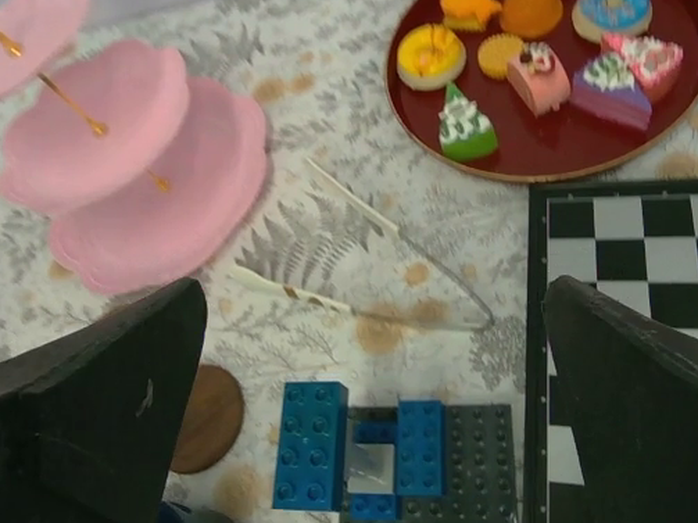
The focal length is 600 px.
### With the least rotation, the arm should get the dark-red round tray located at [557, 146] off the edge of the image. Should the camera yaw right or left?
Left

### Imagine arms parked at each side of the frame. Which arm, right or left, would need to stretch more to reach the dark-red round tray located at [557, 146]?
Left

